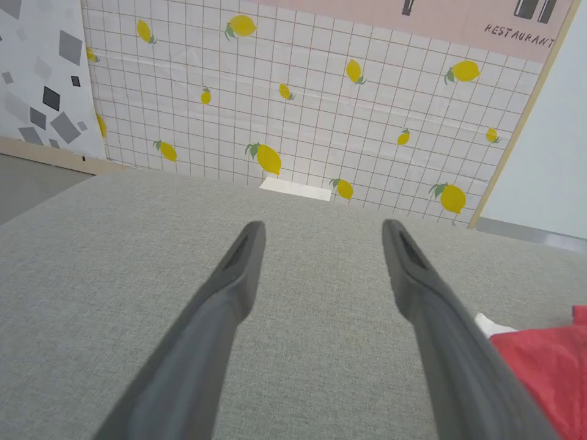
**Question:** is the point at (498,321) further away than 12 cm from cam
**Answer:** Yes.

**Question:** Give the depth of the point at (358,69) relative to the camera.
**Answer:** Roughly 76.5 cm.

**Question:** Estimate the distance between the camera and the point at (305,40).
**Answer:** Roughly 75.4 cm.

**Question:** Distance from the point at (81,280) to the point at (144,349)?
**Answer:** Roughly 9.8 cm.

**Question:** whats closer to the camera the point at (493,109) or the point at (41,40)
**Answer:** The point at (493,109).

**Question:** the depth at the point at (144,349)?
**Answer:** Roughly 21.3 cm.

**Question:** From this vantage point, how far off is the point at (81,280)?
**Answer:** Roughly 26.0 cm.

